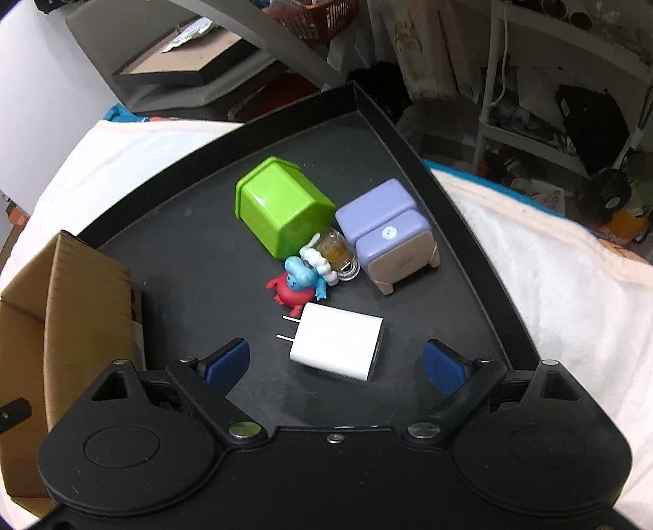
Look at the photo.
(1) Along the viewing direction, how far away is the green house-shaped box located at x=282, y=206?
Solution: 6.7 inches
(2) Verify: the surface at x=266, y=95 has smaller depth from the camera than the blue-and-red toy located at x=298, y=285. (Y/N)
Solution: N
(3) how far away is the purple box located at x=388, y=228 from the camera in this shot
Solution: 6.0 inches
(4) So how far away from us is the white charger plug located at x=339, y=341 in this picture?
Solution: 6.2 inches
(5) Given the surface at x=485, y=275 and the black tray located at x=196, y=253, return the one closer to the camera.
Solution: the surface at x=485, y=275
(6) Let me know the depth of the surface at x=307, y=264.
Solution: 7.1 inches
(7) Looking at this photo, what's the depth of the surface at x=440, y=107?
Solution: 26.0 inches
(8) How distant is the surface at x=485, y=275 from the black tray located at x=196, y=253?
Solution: 8.2 inches
